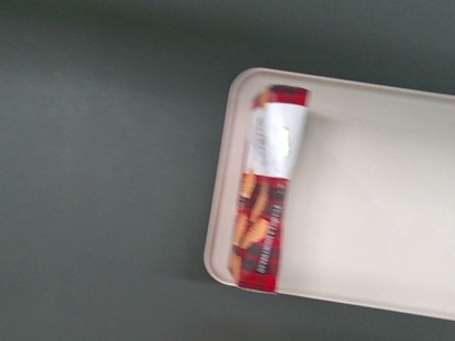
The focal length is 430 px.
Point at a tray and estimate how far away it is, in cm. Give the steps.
Location: (407, 212)
Endpoints: (356, 304), (390, 87)
Span in pixels = sqrt((390 - 356)^2 + (304 - 87)^2) = 220 px
Real span: about 26.8 cm
Depth = focal length * real span / span in pixels = 430 * 26.8 / 220 = 52.4 cm
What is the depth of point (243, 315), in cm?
55.7
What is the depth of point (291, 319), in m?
0.554
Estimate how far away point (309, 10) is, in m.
0.510
